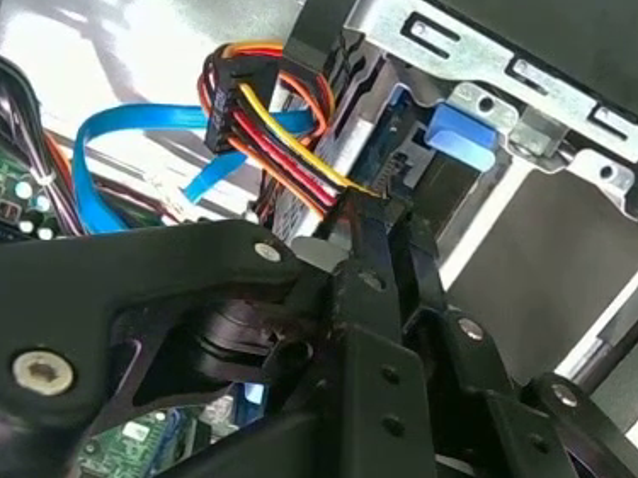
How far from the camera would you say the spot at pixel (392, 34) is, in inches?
5.6 in
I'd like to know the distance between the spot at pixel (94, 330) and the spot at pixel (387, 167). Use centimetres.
10.6 cm
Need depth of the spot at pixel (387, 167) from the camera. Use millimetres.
172 mm
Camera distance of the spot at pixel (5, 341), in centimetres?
7.3 cm
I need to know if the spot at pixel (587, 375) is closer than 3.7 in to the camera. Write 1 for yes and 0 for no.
0
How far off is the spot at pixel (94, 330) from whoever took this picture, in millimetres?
80 mm
